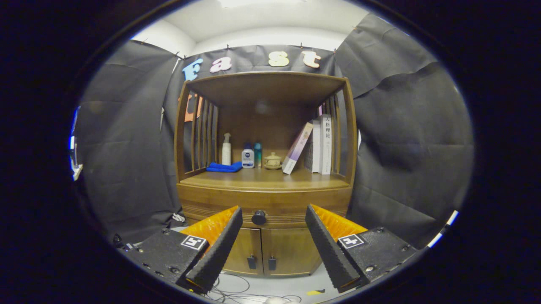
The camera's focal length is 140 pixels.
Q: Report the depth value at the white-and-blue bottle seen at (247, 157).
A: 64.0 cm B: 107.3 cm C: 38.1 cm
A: A
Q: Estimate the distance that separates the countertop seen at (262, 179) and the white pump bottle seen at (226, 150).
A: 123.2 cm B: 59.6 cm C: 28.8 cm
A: C
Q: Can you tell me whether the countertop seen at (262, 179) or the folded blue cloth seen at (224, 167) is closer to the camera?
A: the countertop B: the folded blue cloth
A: A
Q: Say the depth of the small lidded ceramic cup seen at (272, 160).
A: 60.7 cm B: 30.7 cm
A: A
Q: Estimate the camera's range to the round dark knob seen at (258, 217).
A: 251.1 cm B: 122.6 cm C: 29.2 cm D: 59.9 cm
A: C
